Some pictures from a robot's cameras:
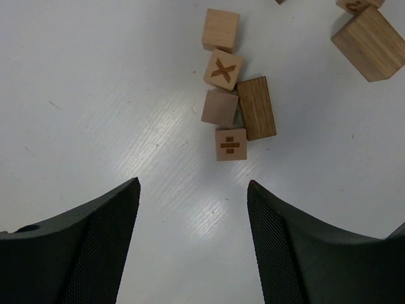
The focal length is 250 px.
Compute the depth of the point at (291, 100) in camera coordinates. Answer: Approximately 257 mm.
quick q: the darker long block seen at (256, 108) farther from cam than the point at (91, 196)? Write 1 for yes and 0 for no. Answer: 0
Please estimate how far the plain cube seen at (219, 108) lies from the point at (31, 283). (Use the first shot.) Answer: Approximately 200 mm.
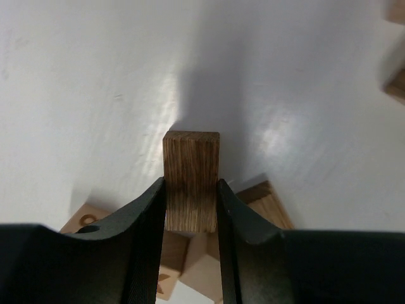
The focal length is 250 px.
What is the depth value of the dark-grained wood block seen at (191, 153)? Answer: Approximately 128 mm.
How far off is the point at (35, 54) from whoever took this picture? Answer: Approximately 134 mm.
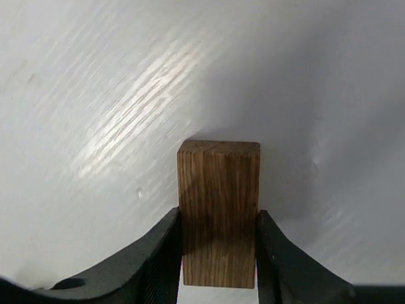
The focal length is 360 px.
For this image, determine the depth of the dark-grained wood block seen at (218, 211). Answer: Approximately 131 mm.
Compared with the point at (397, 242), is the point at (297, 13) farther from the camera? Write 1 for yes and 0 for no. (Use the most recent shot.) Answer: 0
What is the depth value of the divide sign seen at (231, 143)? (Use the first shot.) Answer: Approximately 241 mm.
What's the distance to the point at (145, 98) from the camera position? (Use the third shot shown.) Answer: Approximately 138 mm.
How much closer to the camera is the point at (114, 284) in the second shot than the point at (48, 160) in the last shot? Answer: 89 mm.
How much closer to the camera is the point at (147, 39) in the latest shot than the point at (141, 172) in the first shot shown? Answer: 152 mm.
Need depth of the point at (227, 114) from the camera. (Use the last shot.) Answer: Approximately 136 mm.
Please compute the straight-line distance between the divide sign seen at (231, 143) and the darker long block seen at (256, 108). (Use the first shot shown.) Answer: Approximately 45 mm.
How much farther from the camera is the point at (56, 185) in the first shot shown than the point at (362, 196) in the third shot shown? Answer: 157 mm.
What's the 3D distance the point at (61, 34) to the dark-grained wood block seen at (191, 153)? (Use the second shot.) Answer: Approximately 92 mm.
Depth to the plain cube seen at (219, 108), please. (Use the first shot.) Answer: Approximately 236 mm.
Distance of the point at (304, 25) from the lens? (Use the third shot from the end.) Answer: Approximately 243 mm.
